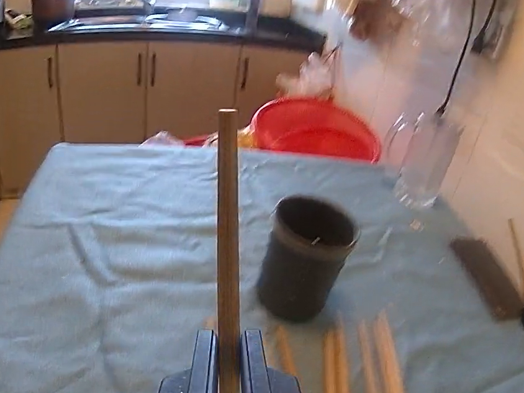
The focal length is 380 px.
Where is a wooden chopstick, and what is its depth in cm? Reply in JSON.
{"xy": [227, 227], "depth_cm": 10.8}
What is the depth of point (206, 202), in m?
0.521
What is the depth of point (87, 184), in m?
0.519
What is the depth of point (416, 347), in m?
0.366
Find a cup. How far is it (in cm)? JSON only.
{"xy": [305, 258], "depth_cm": 32.5}
